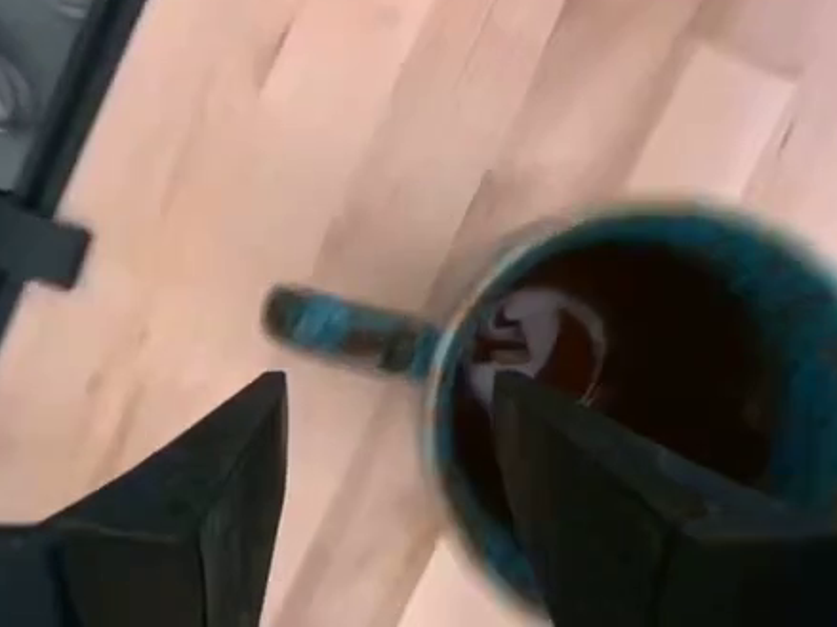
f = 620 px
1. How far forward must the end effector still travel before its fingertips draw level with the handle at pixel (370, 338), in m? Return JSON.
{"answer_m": 0.036}
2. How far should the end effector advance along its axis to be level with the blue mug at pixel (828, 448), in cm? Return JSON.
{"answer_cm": 2.4}
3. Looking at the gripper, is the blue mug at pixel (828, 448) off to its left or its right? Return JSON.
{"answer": "right"}
